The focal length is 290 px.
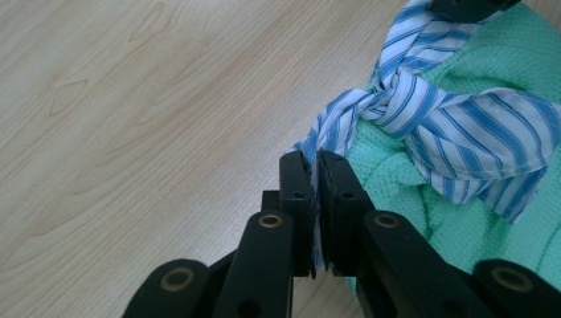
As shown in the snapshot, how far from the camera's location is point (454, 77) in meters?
0.130

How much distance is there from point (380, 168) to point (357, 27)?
0.399 ft

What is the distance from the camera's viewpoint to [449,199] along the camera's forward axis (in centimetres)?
11.3

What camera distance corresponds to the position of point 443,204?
12.2 centimetres

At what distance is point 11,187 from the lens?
0.557 feet

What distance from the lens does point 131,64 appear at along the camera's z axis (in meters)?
0.187

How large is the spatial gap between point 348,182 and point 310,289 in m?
0.091

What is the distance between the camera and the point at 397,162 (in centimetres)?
10.4

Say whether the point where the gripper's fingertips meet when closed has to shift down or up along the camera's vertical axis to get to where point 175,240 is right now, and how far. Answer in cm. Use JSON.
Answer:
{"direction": "down", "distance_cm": 3.7}

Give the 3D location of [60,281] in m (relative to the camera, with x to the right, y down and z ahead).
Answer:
(-0.120, 0.066, 0.155)

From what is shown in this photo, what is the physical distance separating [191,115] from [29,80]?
0.377 feet

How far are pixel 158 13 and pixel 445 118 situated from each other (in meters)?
0.193

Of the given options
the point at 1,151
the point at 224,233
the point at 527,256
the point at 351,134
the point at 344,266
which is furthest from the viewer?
the point at 1,151

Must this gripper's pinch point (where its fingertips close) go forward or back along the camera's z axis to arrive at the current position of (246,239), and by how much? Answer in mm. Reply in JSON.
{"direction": "back", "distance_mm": 50}

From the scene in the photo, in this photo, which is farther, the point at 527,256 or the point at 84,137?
the point at 84,137

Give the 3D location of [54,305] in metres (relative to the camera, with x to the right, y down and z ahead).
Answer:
(-0.120, 0.078, 0.152)

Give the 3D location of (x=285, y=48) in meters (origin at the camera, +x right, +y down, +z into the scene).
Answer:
(0.003, -0.071, 0.184)

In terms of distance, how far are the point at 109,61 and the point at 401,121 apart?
0.187 meters

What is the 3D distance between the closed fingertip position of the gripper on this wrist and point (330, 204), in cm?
3.6

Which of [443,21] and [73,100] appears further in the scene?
[73,100]

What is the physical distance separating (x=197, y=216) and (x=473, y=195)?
0.132 m

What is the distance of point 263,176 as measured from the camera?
0.534ft

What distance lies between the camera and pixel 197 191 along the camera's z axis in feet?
0.534

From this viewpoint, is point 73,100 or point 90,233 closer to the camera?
point 90,233

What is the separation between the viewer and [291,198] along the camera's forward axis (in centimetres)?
7.5

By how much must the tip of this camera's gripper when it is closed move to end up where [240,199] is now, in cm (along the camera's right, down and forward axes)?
(-3.2, 1.5, 4.7)

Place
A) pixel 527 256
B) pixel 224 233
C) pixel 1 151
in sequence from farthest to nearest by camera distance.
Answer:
pixel 1 151
pixel 224 233
pixel 527 256
